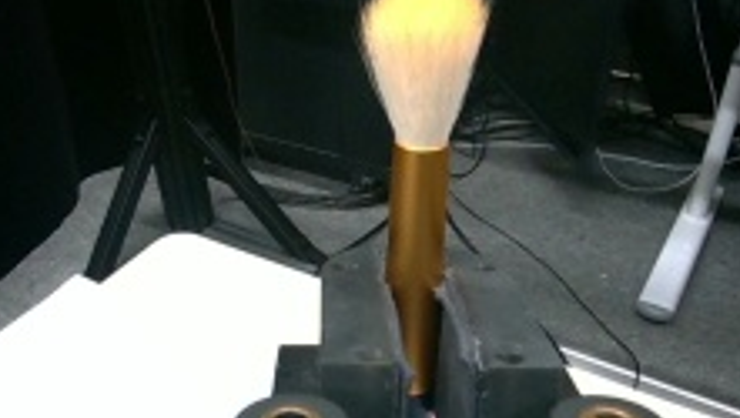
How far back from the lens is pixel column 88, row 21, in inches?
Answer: About 60.4 in.
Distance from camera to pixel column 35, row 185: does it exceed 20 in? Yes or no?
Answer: Yes
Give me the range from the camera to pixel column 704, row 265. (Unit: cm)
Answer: I'd estimate 154.6 cm.
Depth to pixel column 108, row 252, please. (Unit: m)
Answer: Approximately 1.448 m.
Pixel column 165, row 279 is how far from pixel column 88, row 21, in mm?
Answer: I'd say 1156 mm.
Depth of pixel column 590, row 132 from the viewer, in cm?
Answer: Its depth is about 177.2 cm.
